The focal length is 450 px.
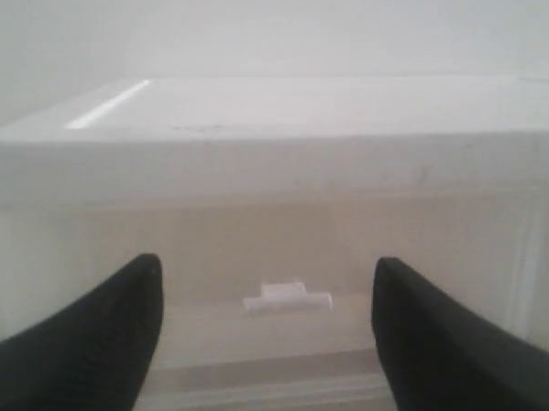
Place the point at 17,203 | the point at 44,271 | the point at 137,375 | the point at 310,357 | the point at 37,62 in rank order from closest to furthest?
the point at 137,375 → the point at 17,203 → the point at 44,271 → the point at 310,357 → the point at 37,62

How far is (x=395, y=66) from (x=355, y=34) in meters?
0.046

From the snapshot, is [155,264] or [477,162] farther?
[477,162]

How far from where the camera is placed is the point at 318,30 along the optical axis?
0.364 meters

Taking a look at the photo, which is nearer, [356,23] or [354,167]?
[354,167]

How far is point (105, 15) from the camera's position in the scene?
333 mm

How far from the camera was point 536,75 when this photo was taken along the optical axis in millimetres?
399

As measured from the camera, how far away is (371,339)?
18.0 centimetres

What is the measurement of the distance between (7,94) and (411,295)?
0.355 metres

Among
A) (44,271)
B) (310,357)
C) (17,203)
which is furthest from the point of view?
(310,357)

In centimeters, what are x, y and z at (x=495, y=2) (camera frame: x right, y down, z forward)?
(18.7, -17.2, 37.7)

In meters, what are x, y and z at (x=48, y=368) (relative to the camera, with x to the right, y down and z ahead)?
(-0.031, 0.023, 0.065)

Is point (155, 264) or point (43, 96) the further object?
point (43, 96)

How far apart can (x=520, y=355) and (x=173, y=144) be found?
95 millimetres

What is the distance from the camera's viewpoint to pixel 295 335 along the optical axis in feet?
0.578

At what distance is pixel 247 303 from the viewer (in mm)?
172

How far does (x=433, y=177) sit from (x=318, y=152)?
0.039m

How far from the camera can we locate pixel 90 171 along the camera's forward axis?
12.5 centimetres

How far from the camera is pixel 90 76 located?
0.348 meters

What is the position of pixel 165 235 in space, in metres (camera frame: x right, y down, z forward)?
(-0.038, 0.011, 0.159)

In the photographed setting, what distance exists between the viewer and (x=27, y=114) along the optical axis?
0.350m

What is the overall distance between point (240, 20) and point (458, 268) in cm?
26.4

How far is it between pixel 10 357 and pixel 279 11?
0.338 m
